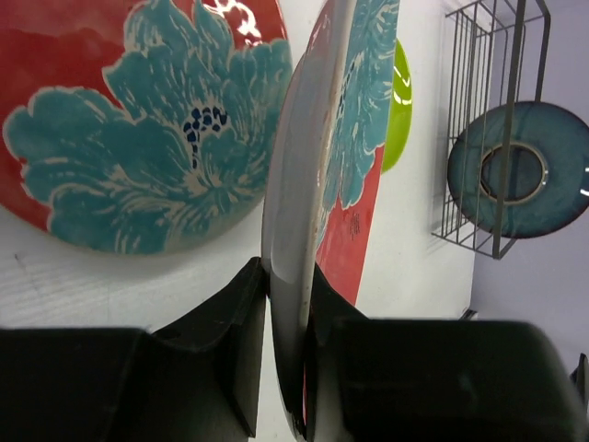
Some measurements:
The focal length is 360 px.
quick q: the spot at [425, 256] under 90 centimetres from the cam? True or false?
true
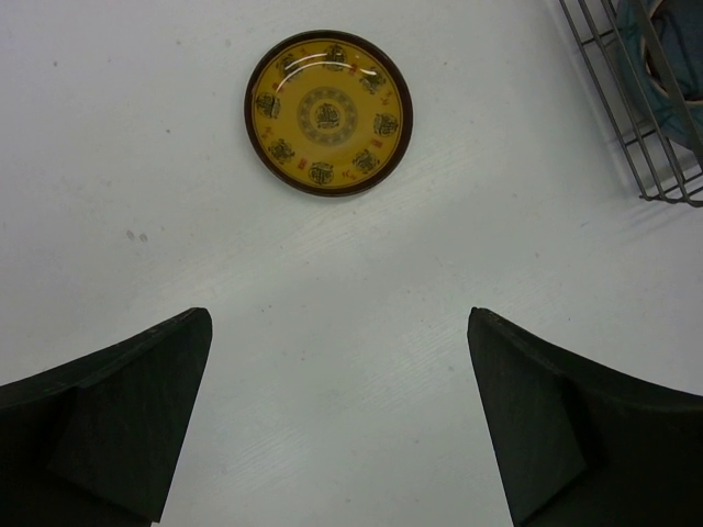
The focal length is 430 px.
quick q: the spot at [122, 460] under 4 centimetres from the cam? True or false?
false
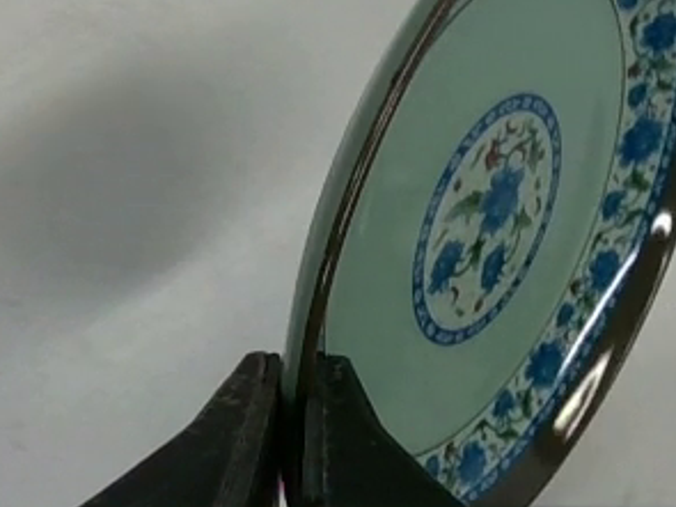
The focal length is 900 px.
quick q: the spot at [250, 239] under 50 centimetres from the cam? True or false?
true
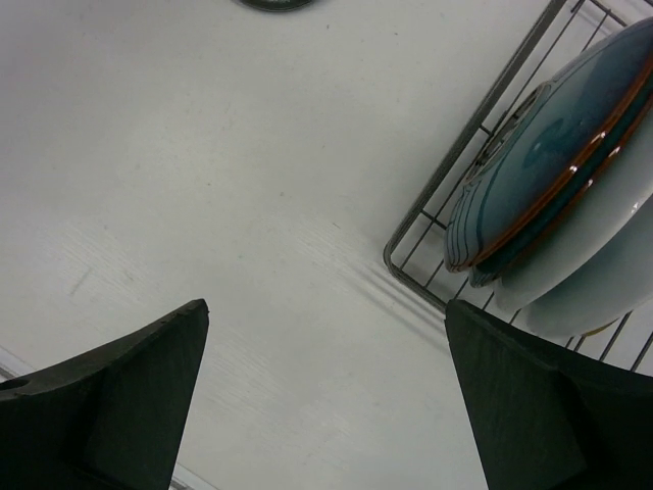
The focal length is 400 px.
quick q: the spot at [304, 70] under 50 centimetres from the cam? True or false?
true
